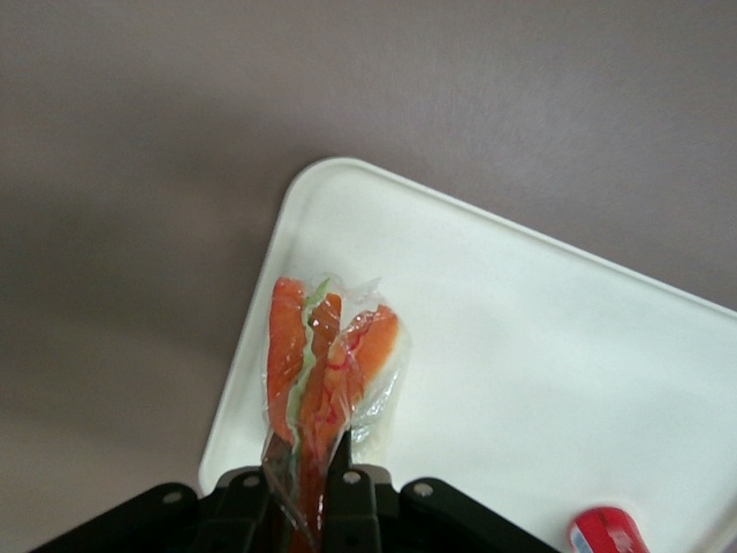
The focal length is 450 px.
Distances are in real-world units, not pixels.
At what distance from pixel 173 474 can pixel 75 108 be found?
25.3 centimetres

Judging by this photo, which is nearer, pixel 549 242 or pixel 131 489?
pixel 549 242

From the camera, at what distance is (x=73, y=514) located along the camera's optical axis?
13.43 inches

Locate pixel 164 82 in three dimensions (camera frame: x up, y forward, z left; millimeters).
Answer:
(110, 245, 115)

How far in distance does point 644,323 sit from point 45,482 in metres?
0.44

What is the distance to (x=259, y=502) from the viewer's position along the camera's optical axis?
0.367ft

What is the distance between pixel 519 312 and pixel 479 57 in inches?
5.96

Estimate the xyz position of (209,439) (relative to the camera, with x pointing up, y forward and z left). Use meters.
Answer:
(-0.111, 0.314, 0.115)

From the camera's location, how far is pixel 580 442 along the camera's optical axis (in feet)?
1.03

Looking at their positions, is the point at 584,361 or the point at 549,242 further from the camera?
the point at 584,361

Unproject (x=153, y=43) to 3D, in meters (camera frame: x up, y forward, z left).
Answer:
(0.129, 0.239, 0.118)

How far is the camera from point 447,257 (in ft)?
0.89

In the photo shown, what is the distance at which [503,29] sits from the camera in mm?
235

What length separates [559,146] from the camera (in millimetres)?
253

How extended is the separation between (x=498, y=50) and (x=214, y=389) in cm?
27.3

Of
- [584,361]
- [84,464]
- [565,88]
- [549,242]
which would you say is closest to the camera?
[565,88]

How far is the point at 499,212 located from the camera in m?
0.27

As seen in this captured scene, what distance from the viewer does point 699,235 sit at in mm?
267

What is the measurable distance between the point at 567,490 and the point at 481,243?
0.659 feet

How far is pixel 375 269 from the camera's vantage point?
27.3 centimetres

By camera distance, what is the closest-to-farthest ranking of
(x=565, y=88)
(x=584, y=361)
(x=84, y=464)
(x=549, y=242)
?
1. (x=565, y=88)
2. (x=549, y=242)
3. (x=584, y=361)
4. (x=84, y=464)

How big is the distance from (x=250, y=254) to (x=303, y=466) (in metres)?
0.17
